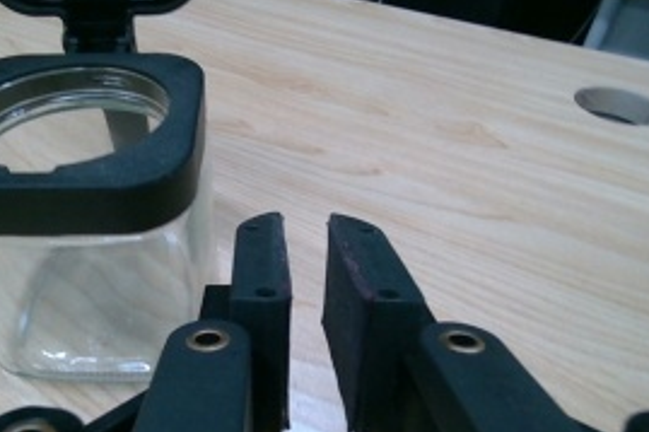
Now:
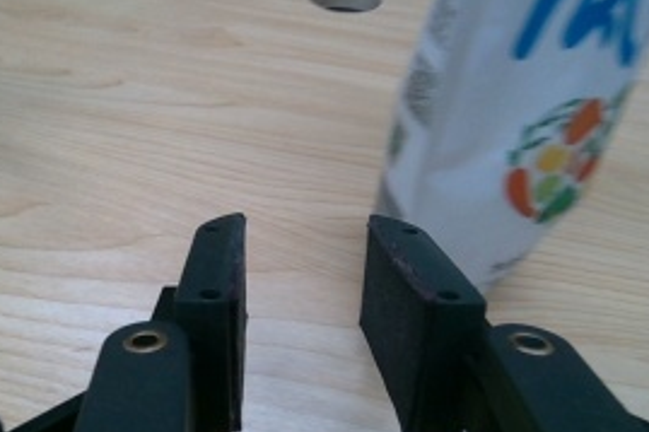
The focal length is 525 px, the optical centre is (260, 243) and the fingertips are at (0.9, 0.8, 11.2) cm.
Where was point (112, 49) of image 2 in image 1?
[364, 132]
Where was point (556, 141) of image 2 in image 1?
out of view
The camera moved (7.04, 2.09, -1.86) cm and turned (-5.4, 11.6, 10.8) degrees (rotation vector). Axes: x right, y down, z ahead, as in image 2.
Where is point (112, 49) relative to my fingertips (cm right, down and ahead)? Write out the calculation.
In image 1: (364, 132)
Lens distortion: small
Without the rotation = (364, 132) rotated by (5.4, -11.6, -10.8) degrees = (231, 74)
Shift in x = 231 − 112 = 119 px
Pixels from centre = 231 − 260 = -29 px
Depth = (focal length × move right − pixels from centre × move ahead) / shift = (525 × 7.04 − (-29) × (-1.86)) / 119 = (3696 − 53.94) / 119 = 3642.06 / 119 = 30.6 cm
Right of the camera = (x − centre x) × depth / focal length = (112 − 260) × 30.6 / 525 = -8.6 cm
Down from the camera = (y − centre y) × depth / focal length = (49 − 243) × 30.6 / 525 = -11.3 cm
Offset = (right, down, depth) − fingertips = (-8.6, -11.3, 30.6) − (0.9, 0.8, 11.2) = (-9.5, -12.1, 19.4) cm
If I closed now, would that point be between the fingertips? no
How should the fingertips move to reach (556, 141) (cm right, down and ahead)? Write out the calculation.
In image 1: out of view, so can't triangulate
Depth ≈ 12.7 cm
Right of the camera = (x − centre x) × depth / focal length = (556 − 260) × 12.7 / 525 = 7.2 cm
Down from the camera = (y − centre y) × depth / focal length = (141 − 243) × 12.7 / 525 = -2.5 cm
Offset = (right, down, depth) − fingertips = (7.2, -2.5, 12.7) − (0.9, 0.8, 11.2) = (6.3, -3.3, 1.5) cm
If I closed now, would that point be between the fingertips? no
